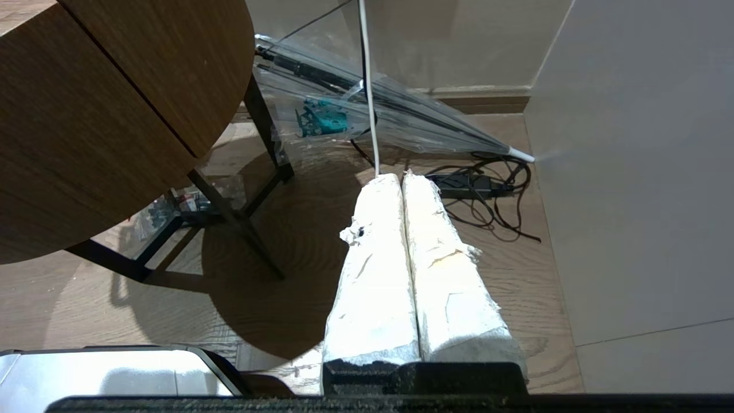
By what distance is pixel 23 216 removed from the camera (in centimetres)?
24.9

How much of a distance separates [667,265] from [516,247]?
12.14 inches

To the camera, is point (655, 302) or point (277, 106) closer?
point (655, 302)

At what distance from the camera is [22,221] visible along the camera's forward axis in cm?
25.2

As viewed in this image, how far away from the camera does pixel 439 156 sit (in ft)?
2.69

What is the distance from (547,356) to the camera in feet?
2.14

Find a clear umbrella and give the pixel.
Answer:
(390, 109)

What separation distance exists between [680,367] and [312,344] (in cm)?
53.0

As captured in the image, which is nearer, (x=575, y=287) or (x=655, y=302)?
(x=655, y=302)

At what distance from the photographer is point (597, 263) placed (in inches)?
22.44

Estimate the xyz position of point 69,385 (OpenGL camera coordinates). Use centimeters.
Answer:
(-33.8, -20.0, -42.1)

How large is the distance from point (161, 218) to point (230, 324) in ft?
0.89

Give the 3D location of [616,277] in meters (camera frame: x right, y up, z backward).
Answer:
(0.361, -0.096, -0.523)

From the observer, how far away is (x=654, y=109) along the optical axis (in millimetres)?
433

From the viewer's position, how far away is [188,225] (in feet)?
2.58

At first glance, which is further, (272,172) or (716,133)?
(272,172)

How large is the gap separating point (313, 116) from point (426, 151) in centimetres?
26.2

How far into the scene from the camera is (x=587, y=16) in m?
0.57
